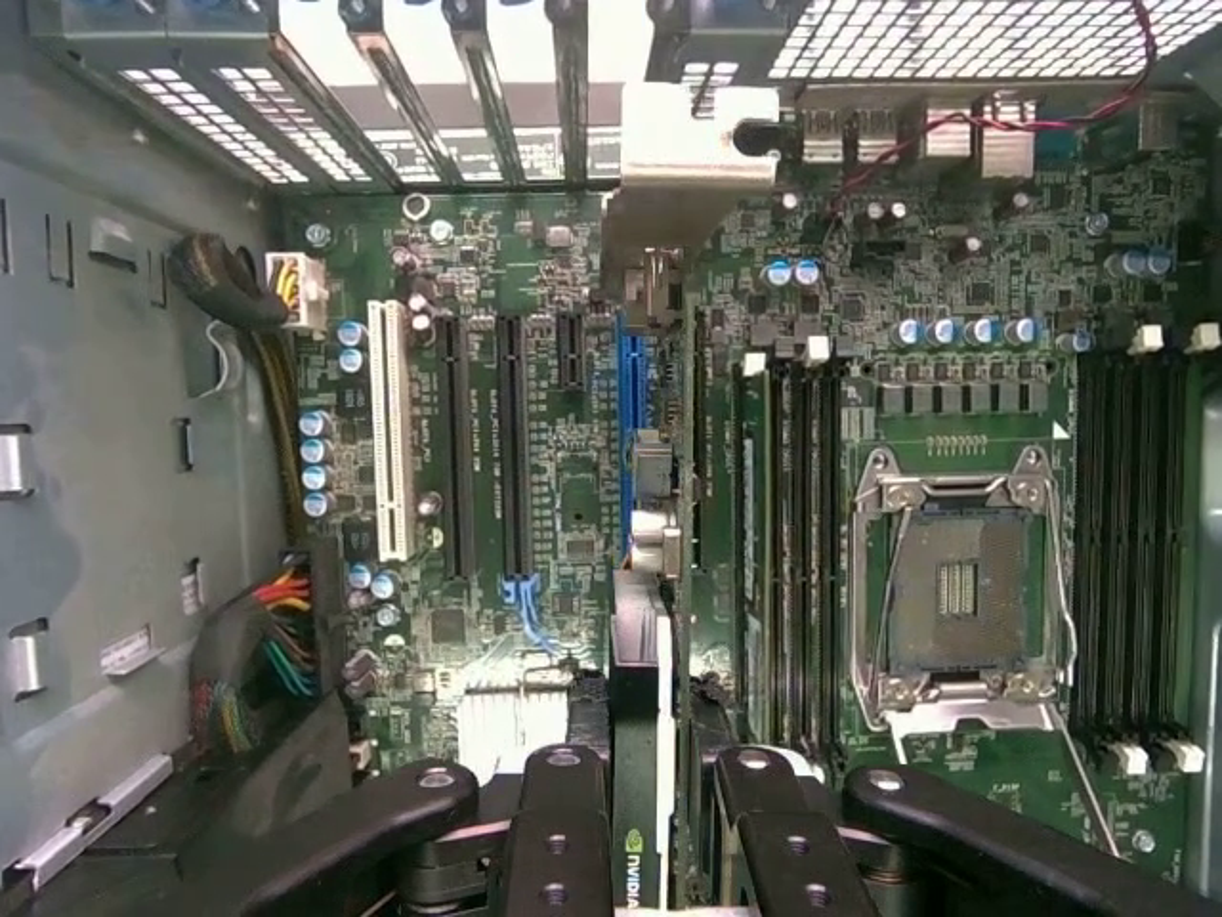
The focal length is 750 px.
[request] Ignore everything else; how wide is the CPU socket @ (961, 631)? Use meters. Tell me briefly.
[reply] Measured across, the CPU socket @ (961, 631) comes to 0.079 m.
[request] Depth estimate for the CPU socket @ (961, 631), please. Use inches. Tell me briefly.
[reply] The camera sees the CPU socket @ (961, 631) at a depth of 10.6 in.
